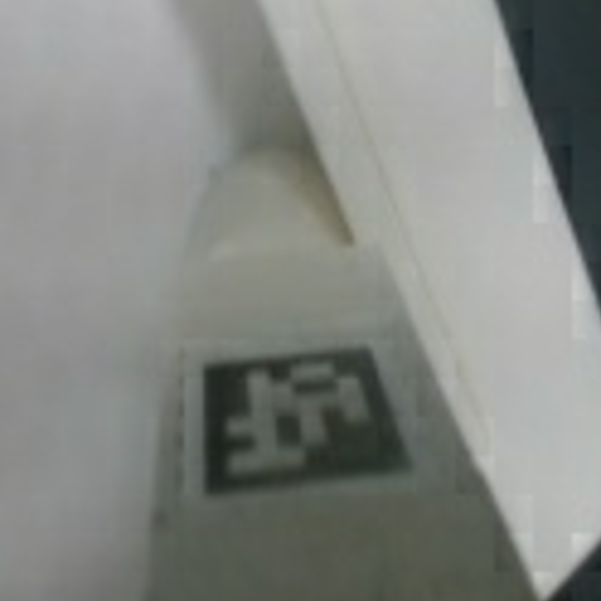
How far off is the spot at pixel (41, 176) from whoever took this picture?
13.9 cm
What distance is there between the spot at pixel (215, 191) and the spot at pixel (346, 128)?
3.1 cm
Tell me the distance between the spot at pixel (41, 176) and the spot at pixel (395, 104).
6.6 cm
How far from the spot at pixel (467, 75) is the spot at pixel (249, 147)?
4.2 cm
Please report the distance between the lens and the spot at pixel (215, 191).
13.6 cm
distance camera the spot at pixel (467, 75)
11.4 cm
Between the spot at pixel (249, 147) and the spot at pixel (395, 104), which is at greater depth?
the spot at pixel (249, 147)
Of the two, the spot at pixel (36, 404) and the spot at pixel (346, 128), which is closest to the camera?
the spot at pixel (346, 128)
